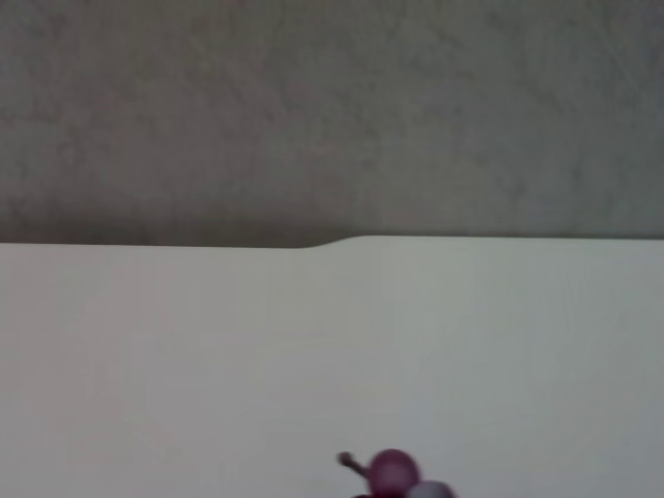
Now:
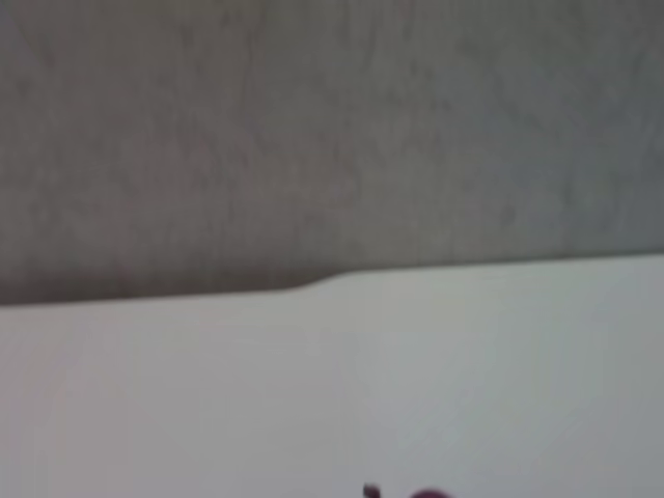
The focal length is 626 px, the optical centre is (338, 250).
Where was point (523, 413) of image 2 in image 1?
[520, 377]
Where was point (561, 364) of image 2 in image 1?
[558, 334]
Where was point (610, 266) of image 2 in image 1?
[610, 244]
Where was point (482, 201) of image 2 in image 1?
[494, 174]
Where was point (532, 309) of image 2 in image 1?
[533, 281]
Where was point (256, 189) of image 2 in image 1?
[276, 147]
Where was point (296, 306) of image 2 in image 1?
[307, 263]
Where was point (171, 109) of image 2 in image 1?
[198, 62]
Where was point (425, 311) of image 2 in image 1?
[432, 276]
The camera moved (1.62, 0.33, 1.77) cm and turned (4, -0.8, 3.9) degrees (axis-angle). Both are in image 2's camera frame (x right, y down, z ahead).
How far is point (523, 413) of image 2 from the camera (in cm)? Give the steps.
In image 1: (520, 377)
Lens distortion: small
With the camera's turn undone = (520, 377) rotated by (-4, 0.8, -3.9) degrees = (542, 411)
Disparity in x = 542 - 523 = 19 px
Pixels from centre = 542 - 338 = 204 px
Depth = (focal length · move right - pixels from centre · move ahead) / disparity = (626 · 1.62 - 204 · 1.77) / 19 = (1014.12 - 361.08) / 19 = 653.04 / 19 = 34.4 cm
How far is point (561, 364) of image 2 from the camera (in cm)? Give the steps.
In image 1: (558, 334)
Lens distortion: small
With the camera's turn undone = (558, 334) rotated by (-4, 0.8, -3.9) degrees = (577, 364)
Disparity in x = 577 - 561 = 16 px
Pixels from centre = 577 - 338 = 239 px
Depth = (focal length · move right - pixels from centre · move ahead) / disparity = (626 · 1.62 - 239 · 1.77) / 16 = (1014.12 - 423.03) / 16 = 591.09 / 16 = 36.9 cm
